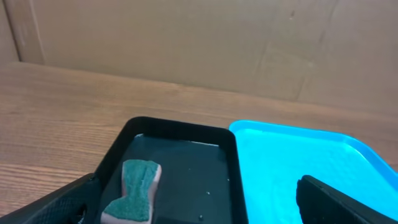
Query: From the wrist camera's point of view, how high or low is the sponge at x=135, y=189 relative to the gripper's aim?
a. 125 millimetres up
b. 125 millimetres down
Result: b.
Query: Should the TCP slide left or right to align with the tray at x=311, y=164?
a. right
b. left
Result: a.
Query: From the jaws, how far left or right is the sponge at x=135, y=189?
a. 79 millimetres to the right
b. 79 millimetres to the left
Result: b.
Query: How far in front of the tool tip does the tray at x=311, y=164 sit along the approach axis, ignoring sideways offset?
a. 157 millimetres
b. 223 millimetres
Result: b.
